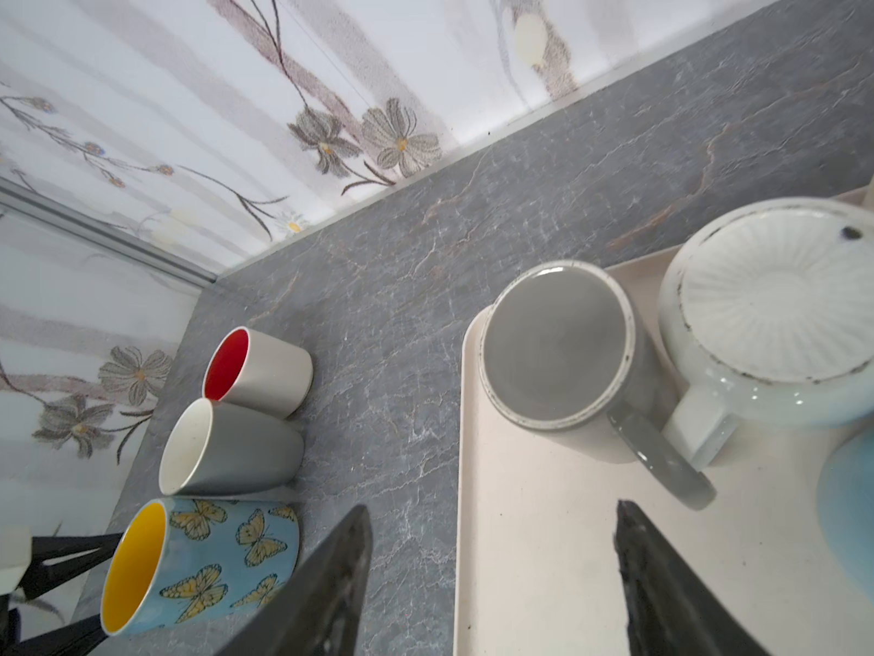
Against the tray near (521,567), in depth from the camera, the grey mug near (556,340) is closer.
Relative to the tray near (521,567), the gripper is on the left.
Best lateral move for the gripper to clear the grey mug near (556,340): left.
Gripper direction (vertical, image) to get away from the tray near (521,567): up.
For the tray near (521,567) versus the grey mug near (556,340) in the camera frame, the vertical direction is down.
